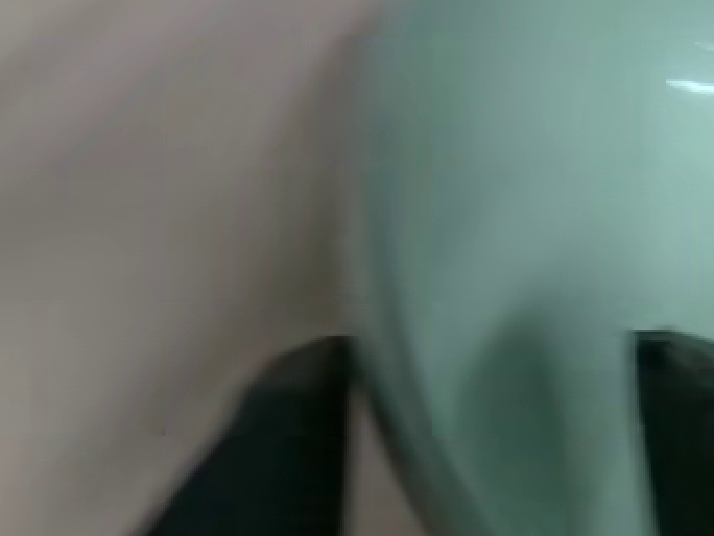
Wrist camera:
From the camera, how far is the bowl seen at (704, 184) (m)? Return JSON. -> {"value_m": 0.14}
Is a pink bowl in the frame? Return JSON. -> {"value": false}
